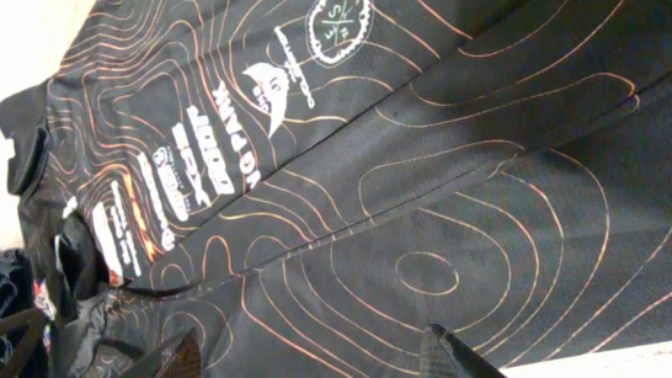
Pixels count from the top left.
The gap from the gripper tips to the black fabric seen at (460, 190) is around 10.8 cm.
